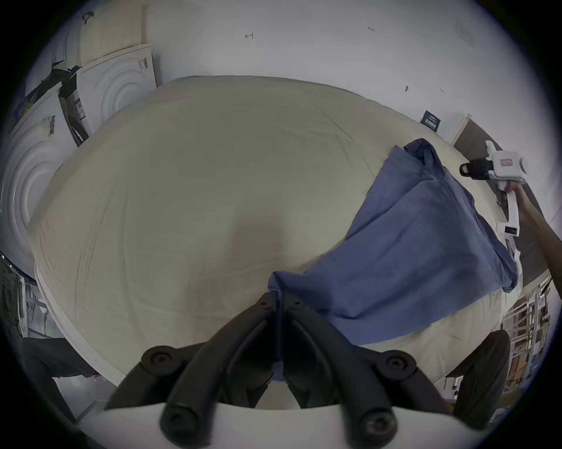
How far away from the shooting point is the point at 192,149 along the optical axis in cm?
21.2

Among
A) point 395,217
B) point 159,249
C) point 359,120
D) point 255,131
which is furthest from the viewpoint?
point 359,120

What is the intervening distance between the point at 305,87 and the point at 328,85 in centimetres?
29.8

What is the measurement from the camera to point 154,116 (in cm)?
28.6

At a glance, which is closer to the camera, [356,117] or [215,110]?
[215,110]

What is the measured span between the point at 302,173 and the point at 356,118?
0.338 m

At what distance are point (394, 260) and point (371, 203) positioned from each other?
0.077m

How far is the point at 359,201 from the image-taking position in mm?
190

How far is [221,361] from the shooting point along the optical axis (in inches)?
1.80

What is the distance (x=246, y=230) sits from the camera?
0.157m

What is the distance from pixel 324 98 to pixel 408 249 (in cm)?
55.9

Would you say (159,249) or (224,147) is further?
(224,147)

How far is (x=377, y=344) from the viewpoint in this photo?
5.14 inches

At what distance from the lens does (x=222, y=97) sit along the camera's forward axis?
36.0cm

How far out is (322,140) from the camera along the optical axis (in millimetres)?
255

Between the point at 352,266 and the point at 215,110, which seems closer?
the point at 352,266

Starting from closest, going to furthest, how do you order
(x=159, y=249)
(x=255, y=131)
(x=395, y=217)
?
(x=159, y=249), (x=395, y=217), (x=255, y=131)

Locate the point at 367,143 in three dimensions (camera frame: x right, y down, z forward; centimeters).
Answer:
(17.6, -16.6, 28.2)

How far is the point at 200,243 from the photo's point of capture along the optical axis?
14.6cm

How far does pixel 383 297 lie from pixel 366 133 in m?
0.345

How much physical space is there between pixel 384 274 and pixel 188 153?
0.300m

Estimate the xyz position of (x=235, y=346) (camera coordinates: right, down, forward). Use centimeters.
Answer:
(-1.9, 5.1, 5.6)

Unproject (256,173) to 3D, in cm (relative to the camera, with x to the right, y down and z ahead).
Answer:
(-3.0, -6.3, 19.4)
